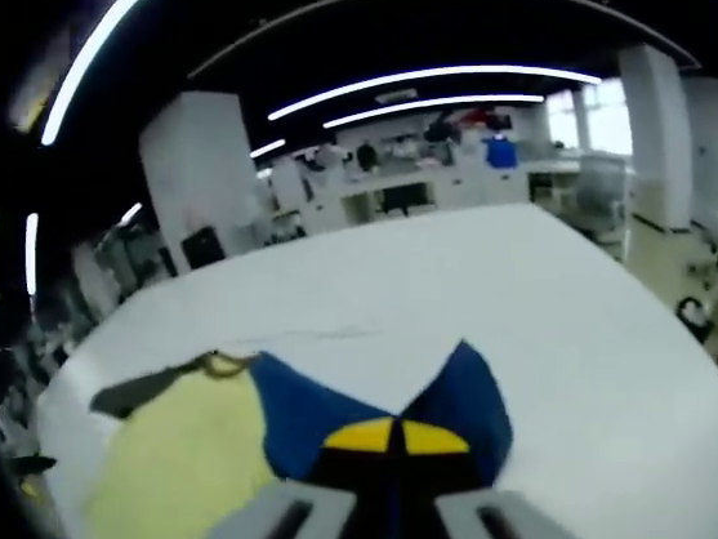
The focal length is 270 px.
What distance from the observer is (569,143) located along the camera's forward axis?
412.0 centimetres

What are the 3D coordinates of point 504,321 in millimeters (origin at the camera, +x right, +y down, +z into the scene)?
(187, 65, 308)

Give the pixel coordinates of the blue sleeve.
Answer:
(463, 393)

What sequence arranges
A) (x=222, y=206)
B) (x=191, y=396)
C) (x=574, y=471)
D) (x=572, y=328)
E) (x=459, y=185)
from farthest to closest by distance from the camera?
(x=222, y=206), (x=459, y=185), (x=191, y=396), (x=572, y=328), (x=574, y=471)

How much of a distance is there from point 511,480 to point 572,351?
168mm

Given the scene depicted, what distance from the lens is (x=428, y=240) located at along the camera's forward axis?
65.3cm

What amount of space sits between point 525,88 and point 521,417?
697.4 cm

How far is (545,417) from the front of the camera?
170 mm

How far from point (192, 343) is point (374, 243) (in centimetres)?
52.9

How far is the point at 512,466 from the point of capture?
144 mm

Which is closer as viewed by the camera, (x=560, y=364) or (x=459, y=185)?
(x=560, y=364)

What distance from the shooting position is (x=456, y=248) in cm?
56.7

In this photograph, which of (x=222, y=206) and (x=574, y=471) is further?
(x=222, y=206)

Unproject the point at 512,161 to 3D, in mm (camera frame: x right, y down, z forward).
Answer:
(1296, -981, 1962)

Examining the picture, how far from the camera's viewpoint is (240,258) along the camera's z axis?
3.574 ft

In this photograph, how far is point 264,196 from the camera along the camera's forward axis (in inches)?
102.22

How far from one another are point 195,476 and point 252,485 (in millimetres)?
92

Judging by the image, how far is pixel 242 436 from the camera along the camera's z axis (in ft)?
0.78
